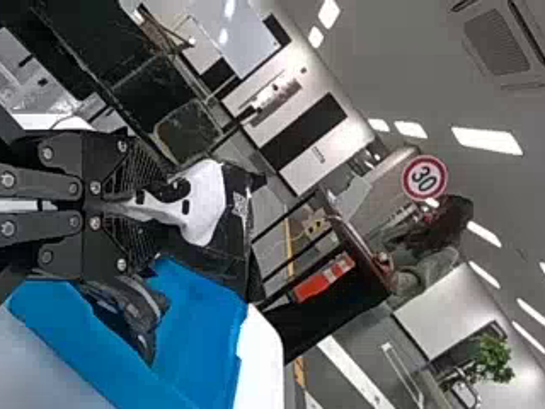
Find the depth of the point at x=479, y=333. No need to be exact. 6.4 m
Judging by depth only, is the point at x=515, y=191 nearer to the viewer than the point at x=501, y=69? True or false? false
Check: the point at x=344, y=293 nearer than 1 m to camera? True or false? false
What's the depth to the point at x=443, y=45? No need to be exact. 3.3 m
